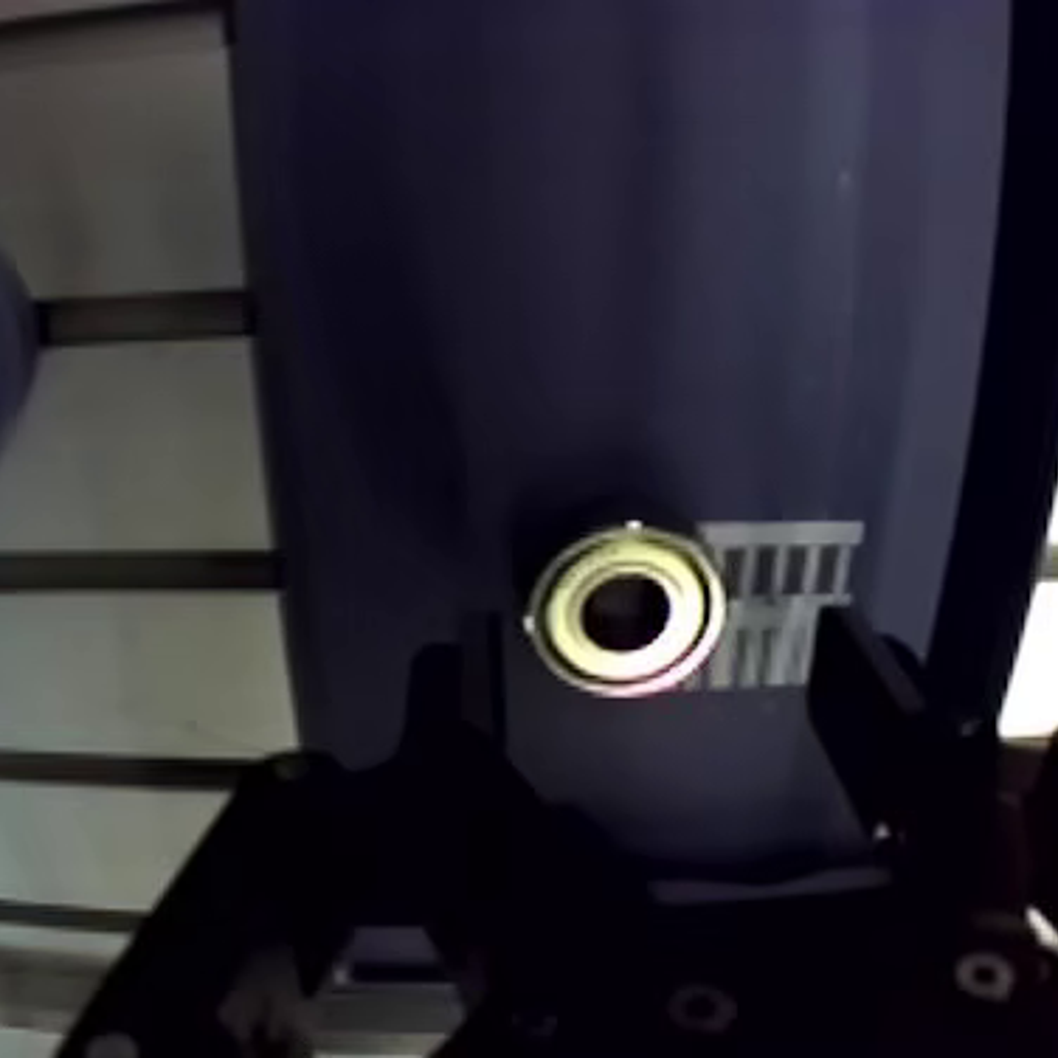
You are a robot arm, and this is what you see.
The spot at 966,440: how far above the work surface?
Approximately 0.0 cm.

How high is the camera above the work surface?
Approximately 16.9 cm.

